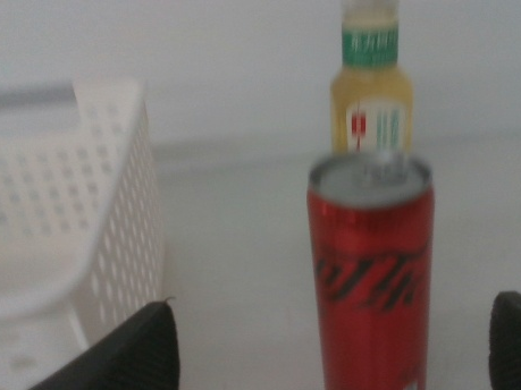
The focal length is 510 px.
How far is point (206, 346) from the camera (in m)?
0.346
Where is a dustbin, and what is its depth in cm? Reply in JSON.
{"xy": [44, 227], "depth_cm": 42.2}
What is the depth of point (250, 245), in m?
0.445
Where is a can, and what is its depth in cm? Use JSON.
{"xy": [371, 282], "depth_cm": 22.1}
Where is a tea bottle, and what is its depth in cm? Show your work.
Pixel: (367, 96)
Edges: (336, 76), (408, 76)
Apparent size = 408 - 336 = 72 px
Actual size ≈ 5.2 cm
Distance = focal length · actual size / apparent size = 510 · 5.2 / 72 = 36.8 cm
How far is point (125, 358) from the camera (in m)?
0.091
